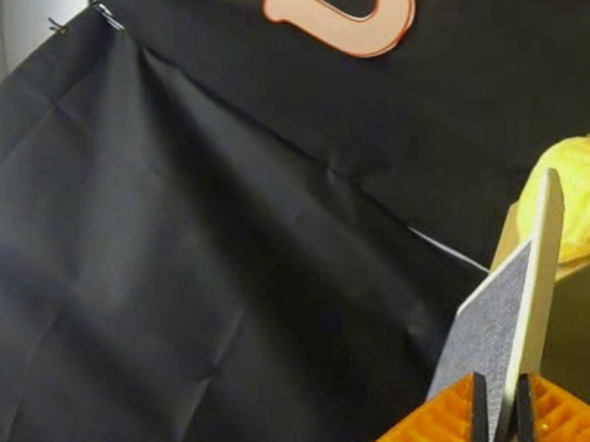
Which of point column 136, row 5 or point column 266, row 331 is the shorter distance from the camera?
Point column 266, row 331 is closest.
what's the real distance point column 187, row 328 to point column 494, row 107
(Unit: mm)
About 815 mm.
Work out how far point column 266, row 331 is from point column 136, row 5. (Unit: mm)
My estimate is 998 mm.
